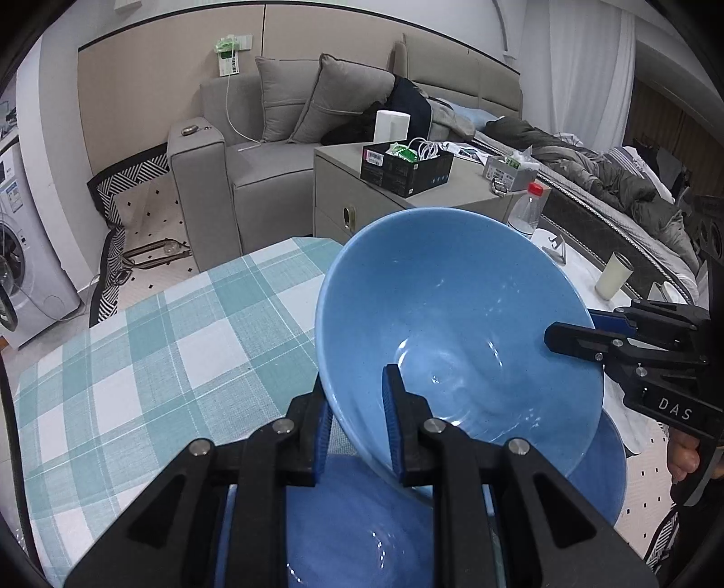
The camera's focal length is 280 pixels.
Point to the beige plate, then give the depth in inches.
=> I'd need a view that shows the beige plate, and this one doesn't.
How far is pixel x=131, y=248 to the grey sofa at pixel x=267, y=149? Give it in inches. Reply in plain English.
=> It's about 35.3 inches.
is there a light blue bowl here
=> Yes.
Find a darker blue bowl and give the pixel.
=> x=362, y=534
